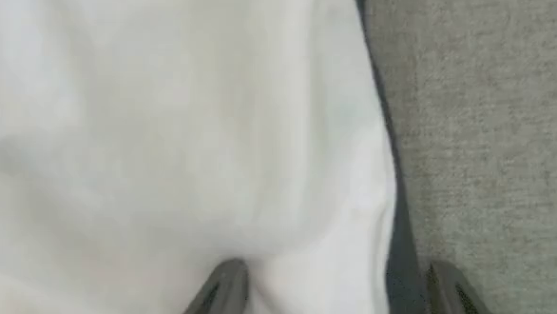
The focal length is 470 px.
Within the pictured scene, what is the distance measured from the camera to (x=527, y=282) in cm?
8.3

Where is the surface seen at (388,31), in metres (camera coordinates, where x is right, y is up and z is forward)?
(0.026, 0.030, 0.114)

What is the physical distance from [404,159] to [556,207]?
1.27 inches

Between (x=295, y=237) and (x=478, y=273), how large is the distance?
0.039 metres

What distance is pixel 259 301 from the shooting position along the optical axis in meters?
0.106

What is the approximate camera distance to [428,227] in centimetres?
9.2

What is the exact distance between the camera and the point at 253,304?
0.348 ft

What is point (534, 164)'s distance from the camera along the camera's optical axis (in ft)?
0.297

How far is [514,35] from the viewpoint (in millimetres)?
103

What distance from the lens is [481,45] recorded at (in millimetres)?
105

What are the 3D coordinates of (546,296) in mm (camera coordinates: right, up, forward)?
(51, -26, 81)

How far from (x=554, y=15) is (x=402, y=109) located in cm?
4.1

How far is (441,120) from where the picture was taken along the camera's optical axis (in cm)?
10.0

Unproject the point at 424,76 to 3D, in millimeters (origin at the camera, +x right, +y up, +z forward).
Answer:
(33, 18, 106)

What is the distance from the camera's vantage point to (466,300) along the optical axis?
81 mm
